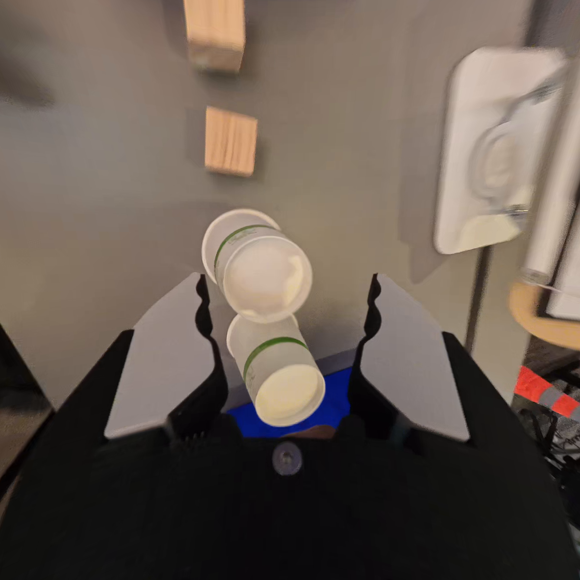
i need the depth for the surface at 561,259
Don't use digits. Eight inches
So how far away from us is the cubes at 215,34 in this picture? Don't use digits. Seven inches
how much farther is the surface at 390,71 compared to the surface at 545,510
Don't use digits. Eight inches
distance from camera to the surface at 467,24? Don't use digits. Ten inches
